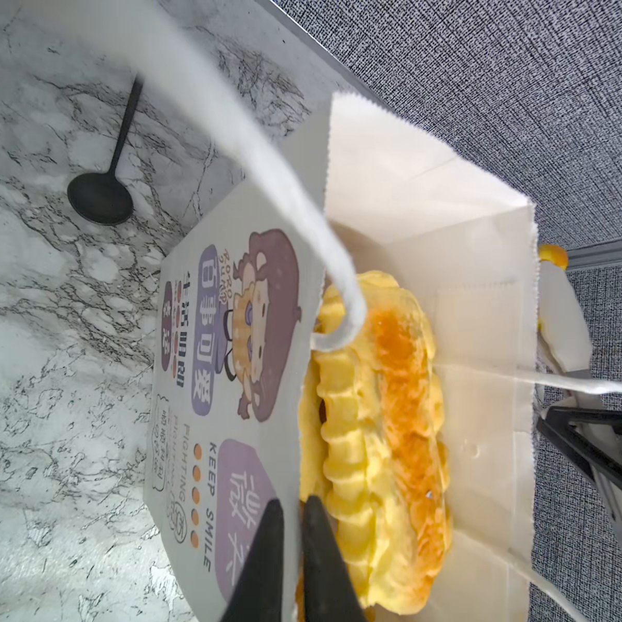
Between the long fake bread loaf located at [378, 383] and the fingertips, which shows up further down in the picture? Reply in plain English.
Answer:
The fingertips are further down in the picture.
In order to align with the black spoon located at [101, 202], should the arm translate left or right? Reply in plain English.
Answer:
Horizontally, the black spoon located at [101, 202] is offset from the gripper to the left.
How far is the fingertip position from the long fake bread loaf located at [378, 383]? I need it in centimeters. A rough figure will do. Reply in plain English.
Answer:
The long fake bread loaf located at [378, 383] lies roughly 7cm from the fingertips.
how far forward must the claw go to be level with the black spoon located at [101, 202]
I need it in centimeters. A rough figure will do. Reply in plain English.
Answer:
Measured along the approach axis, the fingertips are short of the black spoon located at [101, 202] by 25cm.
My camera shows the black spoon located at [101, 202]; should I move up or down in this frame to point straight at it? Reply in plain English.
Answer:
To line up on the black spoon located at [101, 202], the camera view shows the gripper should go up.
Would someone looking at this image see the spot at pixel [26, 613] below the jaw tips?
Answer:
Yes.
